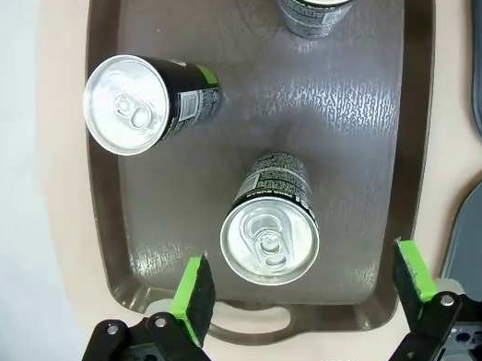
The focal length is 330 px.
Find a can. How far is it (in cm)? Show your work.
Location: (270, 229)
Edge pixels: (221, 230), (312, 212)
Apparent size = sqrt((312 - 221)**2 + (230 - 212)**2) = 93 px
Actual size ~ 4.8 cm
Depth = focal length * actual size / apparent size = 330 * 4.8 / 93 = 17.0 cm
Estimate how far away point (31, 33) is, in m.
0.249
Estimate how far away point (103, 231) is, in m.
0.279
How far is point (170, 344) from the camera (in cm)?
8.1
